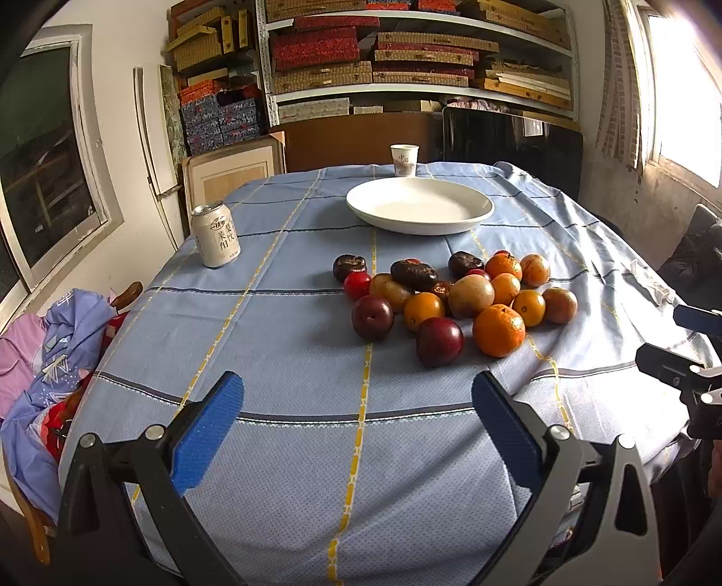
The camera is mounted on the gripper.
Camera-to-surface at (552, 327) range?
Roughly 23.9 centimeters from the viewpoint.

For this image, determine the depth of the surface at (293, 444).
It's about 16.9 centimeters away.

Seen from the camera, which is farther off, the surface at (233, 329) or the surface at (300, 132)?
The surface at (300, 132), by depth.

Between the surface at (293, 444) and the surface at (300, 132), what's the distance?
roughly 153.5 centimeters

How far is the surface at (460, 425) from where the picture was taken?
Close to 16.3 centimeters.

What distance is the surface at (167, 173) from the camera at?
It's about 124.3 centimeters away.

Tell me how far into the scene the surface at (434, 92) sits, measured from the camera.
117.5 centimeters.

